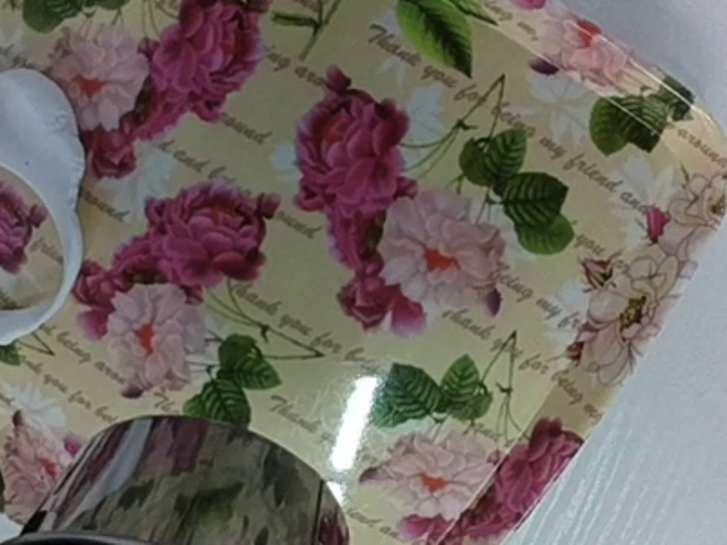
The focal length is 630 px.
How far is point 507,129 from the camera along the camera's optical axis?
0.509 feet

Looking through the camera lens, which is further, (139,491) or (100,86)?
(100,86)

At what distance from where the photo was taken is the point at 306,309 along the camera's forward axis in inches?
6.54

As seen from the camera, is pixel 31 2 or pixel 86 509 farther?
pixel 31 2

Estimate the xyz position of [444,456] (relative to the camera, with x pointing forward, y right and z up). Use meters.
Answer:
(0.173, 0.023, -0.053)

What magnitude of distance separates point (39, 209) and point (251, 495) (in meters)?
0.12

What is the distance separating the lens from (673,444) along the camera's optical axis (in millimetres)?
171

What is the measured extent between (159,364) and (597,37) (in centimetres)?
14.6

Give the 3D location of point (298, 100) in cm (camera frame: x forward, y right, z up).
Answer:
(15.6, -1.6, 4.4)

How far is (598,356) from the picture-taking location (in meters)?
0.16

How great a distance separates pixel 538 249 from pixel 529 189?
16mm

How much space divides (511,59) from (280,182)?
0.223 ft

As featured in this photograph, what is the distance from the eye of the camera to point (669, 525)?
177mm

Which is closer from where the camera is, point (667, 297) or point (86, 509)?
point (86, 509)

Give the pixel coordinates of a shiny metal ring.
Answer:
(182, 511)

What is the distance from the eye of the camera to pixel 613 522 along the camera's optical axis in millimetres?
178

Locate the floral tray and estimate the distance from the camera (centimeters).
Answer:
[500,84], 15.3 centimeters

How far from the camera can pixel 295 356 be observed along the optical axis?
169mm

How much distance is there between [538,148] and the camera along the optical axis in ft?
0.51
